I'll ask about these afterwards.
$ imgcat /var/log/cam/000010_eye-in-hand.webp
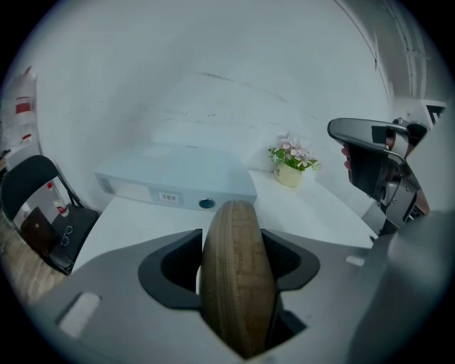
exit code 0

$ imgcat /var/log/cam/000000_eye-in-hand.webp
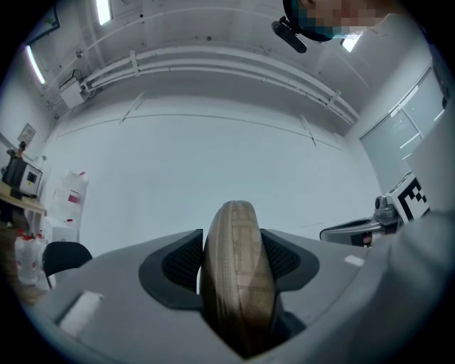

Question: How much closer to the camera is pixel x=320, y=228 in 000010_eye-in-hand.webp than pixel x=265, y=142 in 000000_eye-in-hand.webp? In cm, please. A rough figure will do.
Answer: 71

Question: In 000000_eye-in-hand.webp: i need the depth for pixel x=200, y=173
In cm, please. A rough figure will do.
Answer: 76

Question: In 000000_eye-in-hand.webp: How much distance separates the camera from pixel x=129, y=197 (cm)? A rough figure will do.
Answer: 61

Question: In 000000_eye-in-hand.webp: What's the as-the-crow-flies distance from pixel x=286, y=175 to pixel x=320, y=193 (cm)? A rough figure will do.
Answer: 44

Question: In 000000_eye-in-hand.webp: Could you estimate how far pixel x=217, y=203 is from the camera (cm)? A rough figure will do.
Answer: 70

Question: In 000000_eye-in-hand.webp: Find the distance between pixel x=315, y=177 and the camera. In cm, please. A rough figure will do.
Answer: 92

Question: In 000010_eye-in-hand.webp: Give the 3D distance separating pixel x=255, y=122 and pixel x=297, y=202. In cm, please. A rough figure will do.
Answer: 33

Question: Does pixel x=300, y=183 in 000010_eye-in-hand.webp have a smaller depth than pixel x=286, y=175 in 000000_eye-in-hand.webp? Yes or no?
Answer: Yes

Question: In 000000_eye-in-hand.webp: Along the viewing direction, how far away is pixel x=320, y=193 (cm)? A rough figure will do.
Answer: 86

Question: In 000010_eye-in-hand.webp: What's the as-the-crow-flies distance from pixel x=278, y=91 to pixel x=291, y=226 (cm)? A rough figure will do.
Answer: 45

